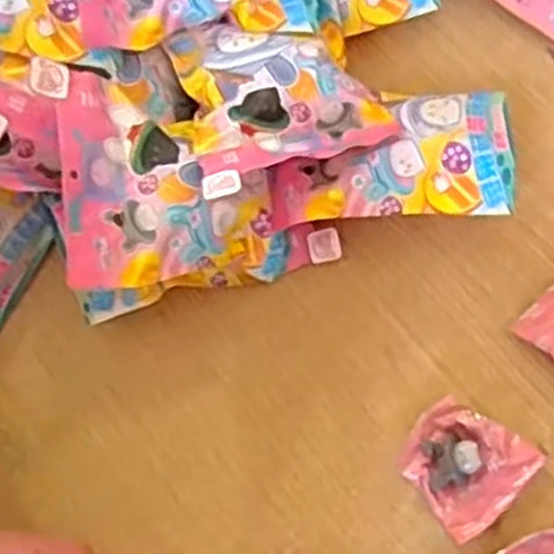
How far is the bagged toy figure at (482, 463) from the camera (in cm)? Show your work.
Endpoints: (416, 421), (514, 502)
Real span: about 8.1 cm
Span in the image = sqrt((514 - 416)^2 + (502 - 421)^2) = 127 px
Focal length: about 860 px
Distance from the camera = focal length * real span / span in the image = 860 * 8.1 / 127 = 54.9 cm
